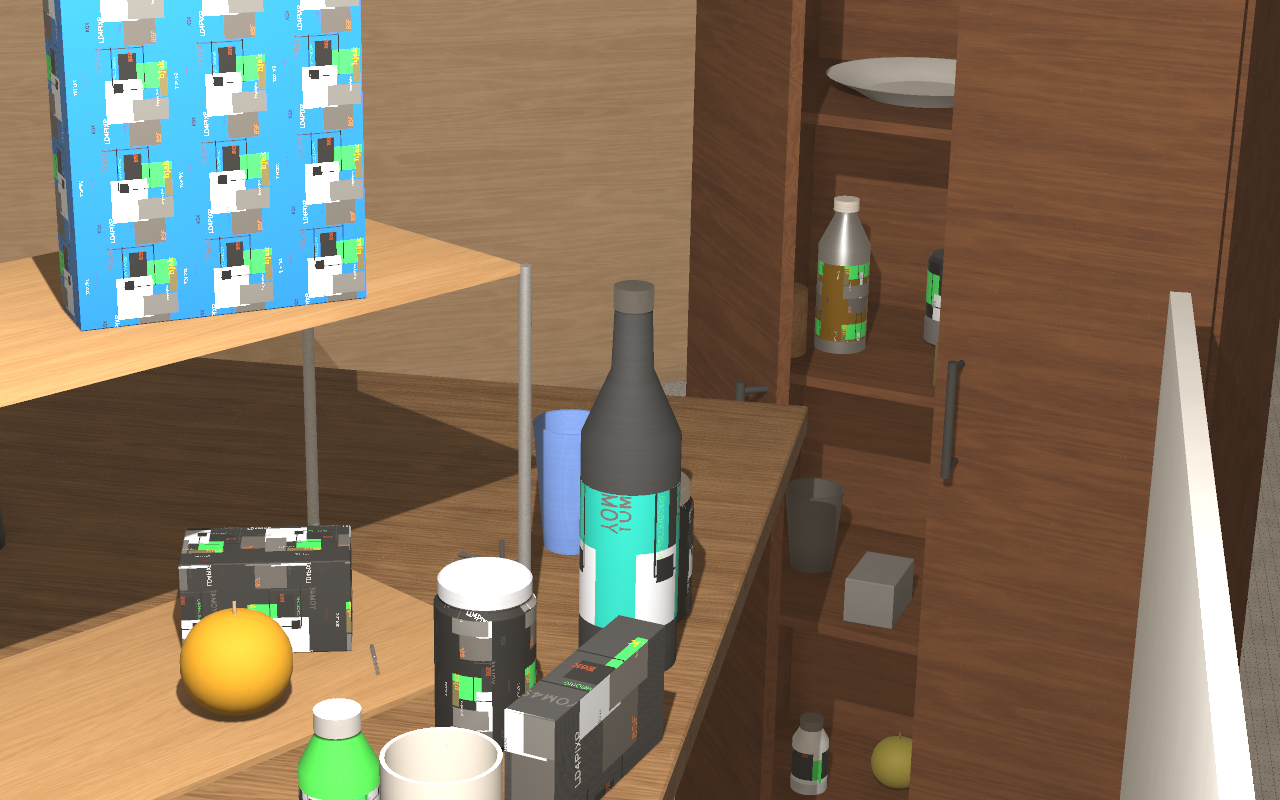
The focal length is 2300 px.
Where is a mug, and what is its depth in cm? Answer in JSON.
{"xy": [441, 765], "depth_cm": 150.7}
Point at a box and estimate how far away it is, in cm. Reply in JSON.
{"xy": [273, 580], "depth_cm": 174.9}
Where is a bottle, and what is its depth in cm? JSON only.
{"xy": [338, 756], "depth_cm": 141.6}
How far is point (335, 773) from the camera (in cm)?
141.5
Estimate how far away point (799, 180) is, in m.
2.884
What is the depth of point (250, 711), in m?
1.651
